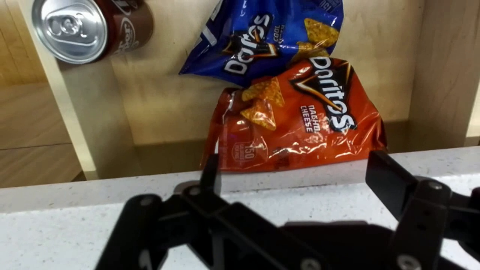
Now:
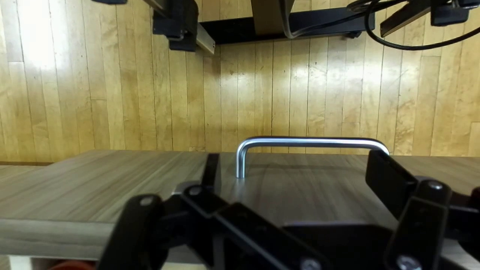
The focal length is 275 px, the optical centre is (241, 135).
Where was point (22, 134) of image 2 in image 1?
[0, 57]
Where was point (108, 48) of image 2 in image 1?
out of view
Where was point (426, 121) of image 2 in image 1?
out of view
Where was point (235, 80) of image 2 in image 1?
out of view
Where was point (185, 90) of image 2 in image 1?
out of view
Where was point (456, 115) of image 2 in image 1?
out of view
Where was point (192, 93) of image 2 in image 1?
out of view
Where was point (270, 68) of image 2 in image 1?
out of view
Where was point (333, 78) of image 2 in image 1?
out of view
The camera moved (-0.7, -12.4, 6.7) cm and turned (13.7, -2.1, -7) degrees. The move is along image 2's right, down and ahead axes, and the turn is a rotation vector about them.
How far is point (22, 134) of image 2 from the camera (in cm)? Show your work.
Match in image 1: (0, 57)
Lens distortion: small
With the camera's turn undone = (0, 57) rotated by (-13.7, 2.1, 7) degrees = (35, 100)
Disparity in y = 100 - 134 = -34 px
Pixels from centre = 100 - 135 = -35 px
Depth = (focal length · move down - pixels from centre · move ahead) / disparity = (275 · (-12.4) - (-35) · 6.7) / (-34) = (-3410 - (-234.5)) / (-34) = -3175.5 / (-34) = 93.4 cm
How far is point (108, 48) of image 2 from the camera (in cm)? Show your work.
Match in image 1: out of view, so can't triangulate
Depth ≈ 87.1 cm
